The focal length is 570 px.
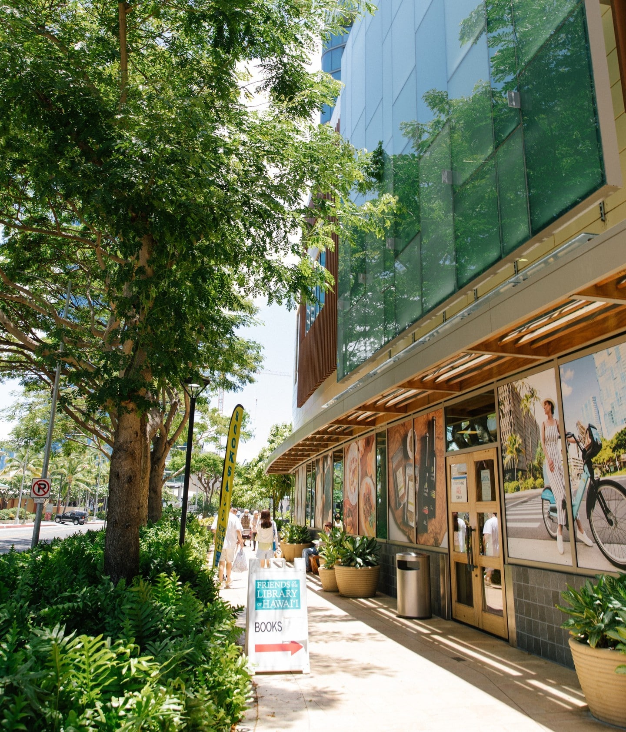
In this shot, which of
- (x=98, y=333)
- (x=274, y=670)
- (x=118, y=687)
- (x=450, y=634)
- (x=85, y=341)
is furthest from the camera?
(x=85, y=341)

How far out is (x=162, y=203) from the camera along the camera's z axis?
7105 mm

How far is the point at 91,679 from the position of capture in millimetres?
3094

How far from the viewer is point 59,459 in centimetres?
7612

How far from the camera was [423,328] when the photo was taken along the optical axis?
10297 mm

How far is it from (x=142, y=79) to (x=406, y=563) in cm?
906

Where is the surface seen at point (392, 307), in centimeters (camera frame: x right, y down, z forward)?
(156, -115, 1115)

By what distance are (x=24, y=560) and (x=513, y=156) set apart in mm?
8875

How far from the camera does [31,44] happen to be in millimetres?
7172

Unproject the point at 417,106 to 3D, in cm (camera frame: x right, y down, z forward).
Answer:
(191, -477, 1050)

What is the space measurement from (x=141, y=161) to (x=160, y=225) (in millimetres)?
789

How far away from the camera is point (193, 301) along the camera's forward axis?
7.43 metres

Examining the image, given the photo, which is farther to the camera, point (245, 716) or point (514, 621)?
point (514, 621)

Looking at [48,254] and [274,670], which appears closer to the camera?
[274,670]

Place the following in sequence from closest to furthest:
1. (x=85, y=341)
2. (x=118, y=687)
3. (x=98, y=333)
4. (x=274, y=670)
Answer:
1. (x=118, y=687)
2. (x=274, y=670)
3. (x=98, y=333)
4. (x=85, y=341)

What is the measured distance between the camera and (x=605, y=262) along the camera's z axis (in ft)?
14.3

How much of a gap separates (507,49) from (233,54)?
12.1 feet

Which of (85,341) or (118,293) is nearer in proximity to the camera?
(118,293)

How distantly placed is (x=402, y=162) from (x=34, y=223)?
713cm

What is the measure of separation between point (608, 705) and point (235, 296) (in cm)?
821

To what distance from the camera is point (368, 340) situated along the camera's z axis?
1285cm

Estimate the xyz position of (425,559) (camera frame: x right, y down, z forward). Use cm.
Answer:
(192, 328, 970)

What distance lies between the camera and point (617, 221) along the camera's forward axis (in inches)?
227
